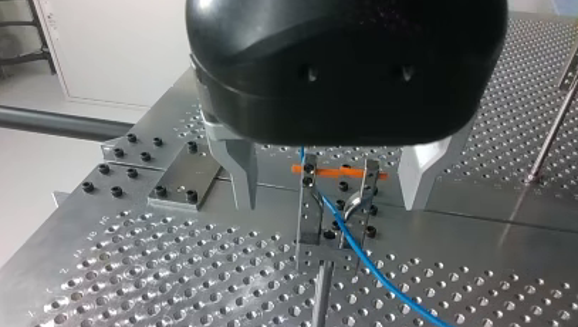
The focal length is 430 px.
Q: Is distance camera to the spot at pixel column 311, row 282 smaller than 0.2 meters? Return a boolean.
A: False
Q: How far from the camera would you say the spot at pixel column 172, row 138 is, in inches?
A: It's about 19.6 inches away.
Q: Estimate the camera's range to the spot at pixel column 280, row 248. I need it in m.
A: Its depth is about 0.368 meters.
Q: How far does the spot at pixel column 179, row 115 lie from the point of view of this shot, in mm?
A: 541 millimeters from the camera.
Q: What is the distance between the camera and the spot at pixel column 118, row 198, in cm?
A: The camera is 41.3 centimeters from the spot at pixel column 118, row 198.
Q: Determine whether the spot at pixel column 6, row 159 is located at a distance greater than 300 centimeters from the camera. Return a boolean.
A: False
